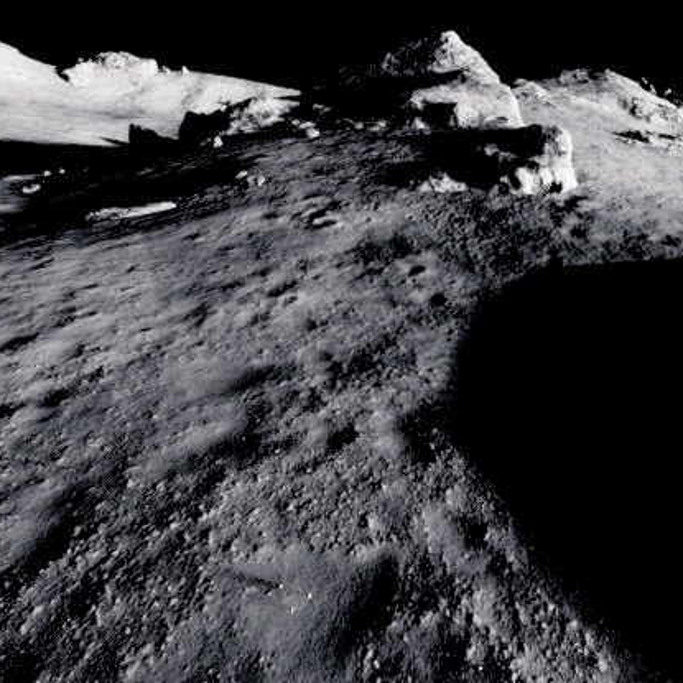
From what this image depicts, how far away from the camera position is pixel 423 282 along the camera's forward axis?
1280 centimetres

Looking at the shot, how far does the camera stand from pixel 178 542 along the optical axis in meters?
5.28

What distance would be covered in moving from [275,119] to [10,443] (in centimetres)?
3383

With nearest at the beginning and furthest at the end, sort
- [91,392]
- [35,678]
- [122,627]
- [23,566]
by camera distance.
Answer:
1. [35,678]
2. [122,627]
3. [23,566]
4. [91,392]

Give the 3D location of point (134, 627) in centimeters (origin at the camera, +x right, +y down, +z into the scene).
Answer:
(-172, 235, 451)

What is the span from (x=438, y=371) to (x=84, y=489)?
5.44m

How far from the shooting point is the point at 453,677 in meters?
4.29

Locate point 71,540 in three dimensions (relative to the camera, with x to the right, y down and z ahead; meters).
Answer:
(-2.66, 1.94, 5.27)

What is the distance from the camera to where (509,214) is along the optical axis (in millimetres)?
18590

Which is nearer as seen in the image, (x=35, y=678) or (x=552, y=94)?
(x=35, y=678)

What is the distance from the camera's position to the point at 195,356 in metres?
8.71

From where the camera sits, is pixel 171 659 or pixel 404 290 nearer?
pixel 171 659

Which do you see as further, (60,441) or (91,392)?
(91,392)

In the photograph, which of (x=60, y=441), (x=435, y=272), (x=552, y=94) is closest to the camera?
(x=60, y=441)

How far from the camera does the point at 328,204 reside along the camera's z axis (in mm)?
18628

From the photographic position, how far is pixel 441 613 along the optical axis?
4774mm

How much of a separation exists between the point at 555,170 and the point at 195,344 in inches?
700

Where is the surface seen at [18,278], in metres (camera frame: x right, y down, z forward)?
(-7.05, -1.39, 11.22)

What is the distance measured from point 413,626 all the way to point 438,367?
4.80m

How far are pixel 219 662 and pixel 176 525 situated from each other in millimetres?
1529

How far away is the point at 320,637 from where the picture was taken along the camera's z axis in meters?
4.48

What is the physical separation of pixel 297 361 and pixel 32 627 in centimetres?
510

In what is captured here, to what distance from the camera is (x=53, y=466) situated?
6222 mm
